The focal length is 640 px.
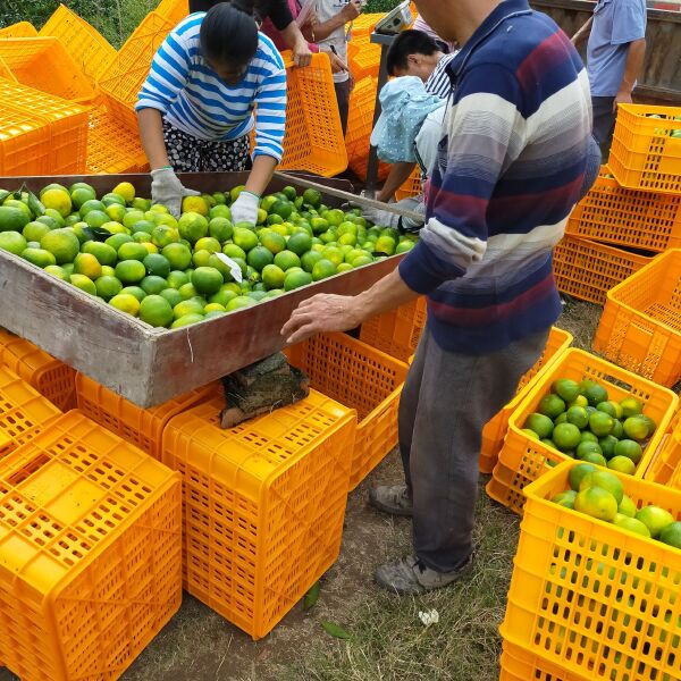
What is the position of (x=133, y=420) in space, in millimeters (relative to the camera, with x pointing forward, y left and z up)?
(2688, 865, -334)

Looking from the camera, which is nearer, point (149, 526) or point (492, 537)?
point (149, 526)

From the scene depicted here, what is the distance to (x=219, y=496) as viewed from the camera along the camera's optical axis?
2475 millimetres

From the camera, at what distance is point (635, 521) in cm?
221

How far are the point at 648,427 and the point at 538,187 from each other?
88.0 inches

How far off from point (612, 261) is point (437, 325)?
156 inches

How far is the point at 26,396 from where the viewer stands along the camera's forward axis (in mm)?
2625

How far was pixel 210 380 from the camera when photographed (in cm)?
248

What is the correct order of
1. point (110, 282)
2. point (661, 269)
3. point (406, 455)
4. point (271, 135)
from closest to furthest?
1. point (110, 282)
2. point (406, 455)
3. point (271, 135)
4. point (661, 269)

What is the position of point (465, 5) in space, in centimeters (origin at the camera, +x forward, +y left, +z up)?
(193, -38, 101)

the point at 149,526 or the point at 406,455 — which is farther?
the point at 406,455

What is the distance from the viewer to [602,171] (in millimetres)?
5887

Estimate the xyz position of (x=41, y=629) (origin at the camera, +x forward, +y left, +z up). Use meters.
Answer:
(2.09, 0.97, -0.94)

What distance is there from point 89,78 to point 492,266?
17.9 feet

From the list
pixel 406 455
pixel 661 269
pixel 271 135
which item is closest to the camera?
pixel 406 455

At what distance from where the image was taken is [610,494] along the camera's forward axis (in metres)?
2.28

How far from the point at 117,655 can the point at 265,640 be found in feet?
2.00

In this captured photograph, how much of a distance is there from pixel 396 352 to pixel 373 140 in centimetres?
187

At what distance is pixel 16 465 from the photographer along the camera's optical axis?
7.63 feet

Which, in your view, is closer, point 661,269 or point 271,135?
point 271,135

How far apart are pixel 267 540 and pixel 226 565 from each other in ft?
0.98

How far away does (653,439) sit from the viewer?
3.46 m

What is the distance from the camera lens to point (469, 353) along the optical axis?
2379 millimetres
